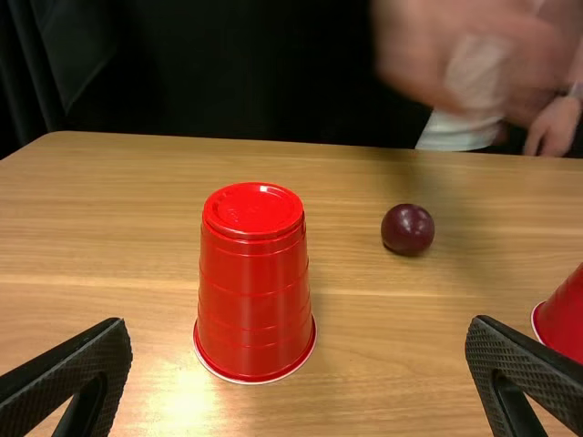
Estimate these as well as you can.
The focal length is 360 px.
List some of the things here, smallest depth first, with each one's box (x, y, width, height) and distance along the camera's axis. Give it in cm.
- red plastic cup: [194, 183, 122, 201], 22.1 cm
- red plastic cup: [531, 264, 52, 100], 27.6 cm
- dark purple ball: [381, 204, 54, 52], 34.9 cm

